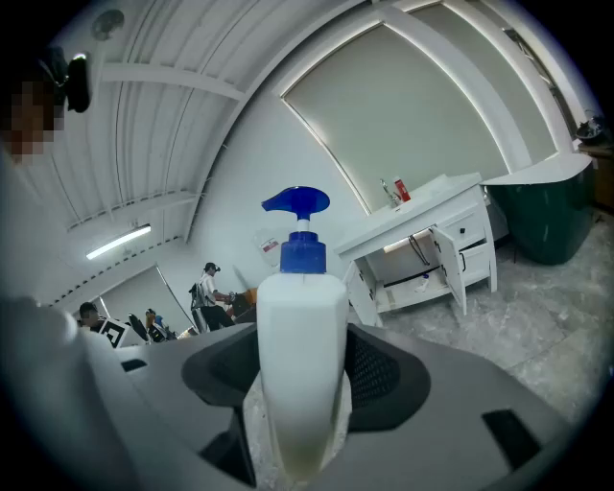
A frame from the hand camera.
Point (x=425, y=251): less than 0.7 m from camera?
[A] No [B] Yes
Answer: [A] No
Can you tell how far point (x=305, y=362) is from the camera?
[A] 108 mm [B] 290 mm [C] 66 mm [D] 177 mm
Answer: [C] 66 mm
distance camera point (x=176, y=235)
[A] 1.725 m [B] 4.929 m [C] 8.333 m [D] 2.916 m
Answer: [D] 2.916 m
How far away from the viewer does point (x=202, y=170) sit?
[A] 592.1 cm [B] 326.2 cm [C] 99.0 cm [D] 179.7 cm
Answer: [D] 179.7 cm
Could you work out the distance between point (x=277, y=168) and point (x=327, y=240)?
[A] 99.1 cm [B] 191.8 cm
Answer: [A] 99.1 cm
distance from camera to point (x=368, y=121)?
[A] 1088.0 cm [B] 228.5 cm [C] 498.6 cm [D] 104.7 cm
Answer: [D] 104.7 cm
